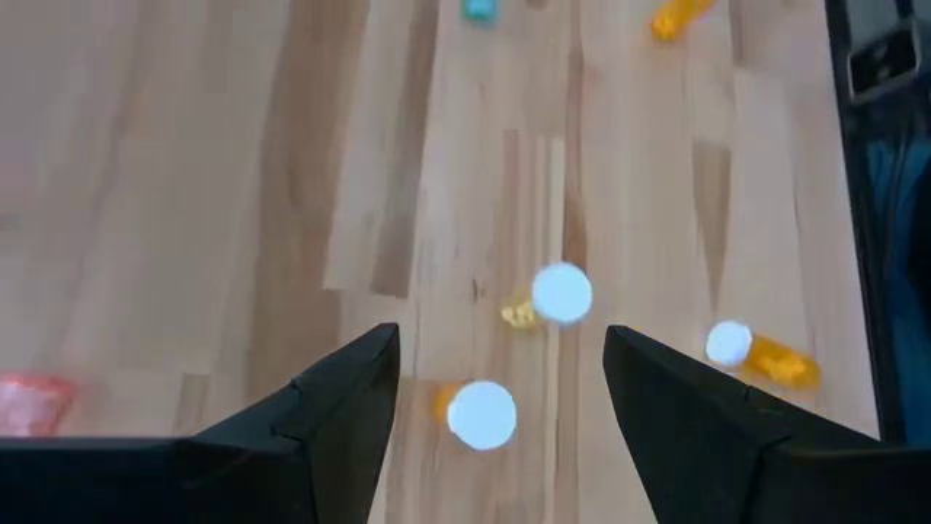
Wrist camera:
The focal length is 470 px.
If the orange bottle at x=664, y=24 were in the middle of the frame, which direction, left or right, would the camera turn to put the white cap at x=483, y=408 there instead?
Left
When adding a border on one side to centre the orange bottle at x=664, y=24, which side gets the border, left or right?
Right
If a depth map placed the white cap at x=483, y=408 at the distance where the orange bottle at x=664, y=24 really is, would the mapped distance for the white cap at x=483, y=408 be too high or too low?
Too high
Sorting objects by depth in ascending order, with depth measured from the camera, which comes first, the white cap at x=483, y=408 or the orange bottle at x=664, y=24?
The white cap
